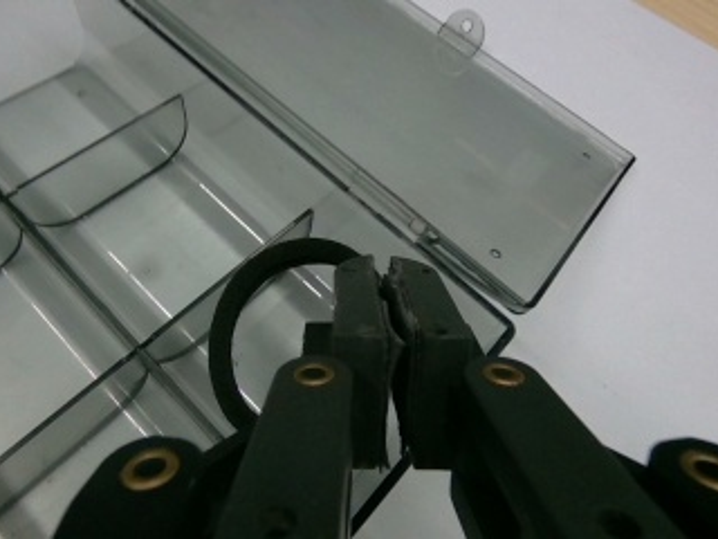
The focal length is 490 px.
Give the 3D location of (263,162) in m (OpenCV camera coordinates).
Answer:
(-0.034, -0.038, 0.174)

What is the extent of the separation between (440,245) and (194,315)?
0.080 metres

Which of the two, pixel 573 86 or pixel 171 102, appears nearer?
pixel 171 102

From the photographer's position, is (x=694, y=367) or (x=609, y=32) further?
(x=609, y=32)

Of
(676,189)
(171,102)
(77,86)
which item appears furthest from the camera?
(676,189)

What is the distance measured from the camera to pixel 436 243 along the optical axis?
10.6 cm

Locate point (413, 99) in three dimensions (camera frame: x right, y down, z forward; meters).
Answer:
(0.023, -0.070, 0.202)

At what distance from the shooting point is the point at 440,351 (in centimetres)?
7.6

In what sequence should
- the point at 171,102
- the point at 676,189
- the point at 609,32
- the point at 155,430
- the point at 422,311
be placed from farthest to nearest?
the point at 609,32 → the point at 676,189 → the point at 171,102 → the point at 155,430 → the point at 422,311

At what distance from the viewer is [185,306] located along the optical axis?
14.5cm

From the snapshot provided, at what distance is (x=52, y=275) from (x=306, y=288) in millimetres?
77

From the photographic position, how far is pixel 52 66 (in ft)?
0.595

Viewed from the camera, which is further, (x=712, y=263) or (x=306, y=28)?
(x=306, y=28)

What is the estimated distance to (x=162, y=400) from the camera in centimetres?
13.3

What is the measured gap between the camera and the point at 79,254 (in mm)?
148

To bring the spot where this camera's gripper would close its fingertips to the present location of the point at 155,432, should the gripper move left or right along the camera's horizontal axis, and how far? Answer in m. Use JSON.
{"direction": "left", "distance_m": 0.059}

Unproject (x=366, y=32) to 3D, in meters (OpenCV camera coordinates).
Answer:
(0.003, -0.106, 0.217)

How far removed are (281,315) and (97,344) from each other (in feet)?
0.175

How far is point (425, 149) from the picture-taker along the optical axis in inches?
7.51

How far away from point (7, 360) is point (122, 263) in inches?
1.59

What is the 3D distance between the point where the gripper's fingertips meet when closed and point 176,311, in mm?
68

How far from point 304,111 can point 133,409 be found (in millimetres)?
124

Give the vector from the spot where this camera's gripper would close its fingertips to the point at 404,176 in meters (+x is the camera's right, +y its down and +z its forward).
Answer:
(0.013, -0.041, 0.070)

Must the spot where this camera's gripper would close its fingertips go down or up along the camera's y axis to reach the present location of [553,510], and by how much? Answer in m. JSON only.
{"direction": "down", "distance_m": 0.017}

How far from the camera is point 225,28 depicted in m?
0.205

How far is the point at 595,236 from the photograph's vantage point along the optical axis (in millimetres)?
184

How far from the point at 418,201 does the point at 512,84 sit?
0.268 ft
